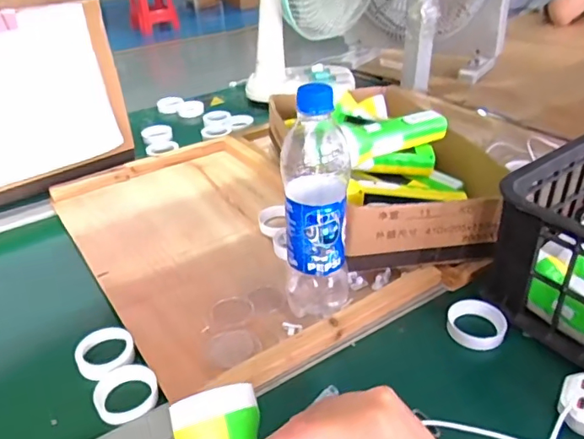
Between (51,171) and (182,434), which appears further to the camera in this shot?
(51,171)

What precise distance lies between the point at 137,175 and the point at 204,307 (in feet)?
1.15

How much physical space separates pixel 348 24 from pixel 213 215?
588 mm

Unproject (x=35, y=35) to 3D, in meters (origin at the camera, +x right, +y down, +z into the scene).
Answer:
(-0.351, -0.252, 0.705)

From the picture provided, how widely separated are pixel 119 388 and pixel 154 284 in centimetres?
14.2

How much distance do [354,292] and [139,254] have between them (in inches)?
10.66

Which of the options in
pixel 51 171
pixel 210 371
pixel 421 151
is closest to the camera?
pixel 210 371

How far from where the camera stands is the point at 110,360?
50.1 cm

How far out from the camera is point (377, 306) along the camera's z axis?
0.53 meters

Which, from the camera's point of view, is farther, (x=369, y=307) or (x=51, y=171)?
(x=51, y=171)

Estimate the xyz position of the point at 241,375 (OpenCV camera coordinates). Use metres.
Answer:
(-0.044, 0.137, 0.456)

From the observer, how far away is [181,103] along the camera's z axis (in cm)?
111.1

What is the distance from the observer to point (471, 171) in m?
0.68

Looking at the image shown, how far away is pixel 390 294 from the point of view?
1.770 ft

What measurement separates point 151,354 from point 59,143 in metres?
0.42

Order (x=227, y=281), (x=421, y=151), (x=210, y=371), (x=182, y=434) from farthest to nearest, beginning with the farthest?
(x=421, y=151)
(x=227, y=281)
(x=210, y=371)
(x=182, y=434)

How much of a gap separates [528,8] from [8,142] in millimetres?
1672

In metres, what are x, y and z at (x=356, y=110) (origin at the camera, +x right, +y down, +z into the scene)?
(0.094, -0.159, 0.752)

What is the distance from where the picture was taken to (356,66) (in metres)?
1.28

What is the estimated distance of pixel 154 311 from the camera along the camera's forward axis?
548 millimetres

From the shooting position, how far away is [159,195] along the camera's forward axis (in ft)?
2.50

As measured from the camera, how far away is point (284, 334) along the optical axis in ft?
1.66

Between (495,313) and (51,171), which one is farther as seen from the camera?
(51,171)
